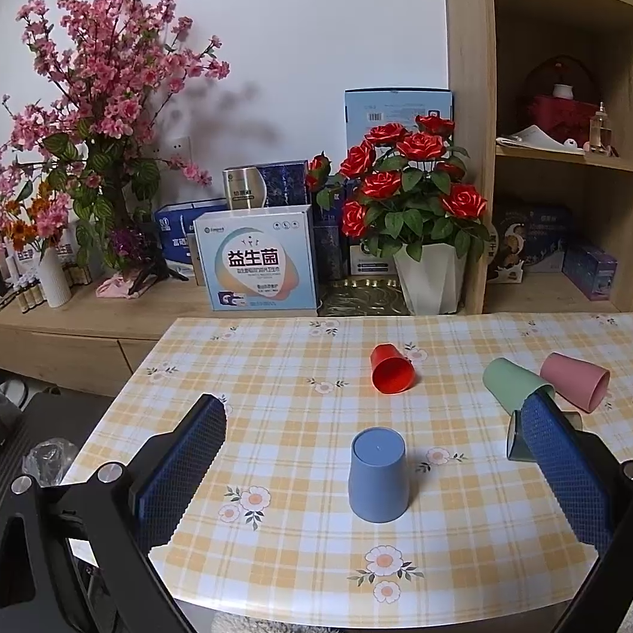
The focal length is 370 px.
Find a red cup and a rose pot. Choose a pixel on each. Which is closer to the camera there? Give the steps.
Red cup: at (392, 371), depth ≈ 59.1 cm
Rose pot: at (432, 282), depth ≈ 75.7 cm
Depths: 59.1 < 75.7
Closer to the camera: red cup
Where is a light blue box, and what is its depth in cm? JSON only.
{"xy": [259, 252], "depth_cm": 80.8}
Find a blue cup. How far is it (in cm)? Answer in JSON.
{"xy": [379, 484], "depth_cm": 33.2}
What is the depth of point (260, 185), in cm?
85.4
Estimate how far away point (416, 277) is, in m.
0.764
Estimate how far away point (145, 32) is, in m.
0.690
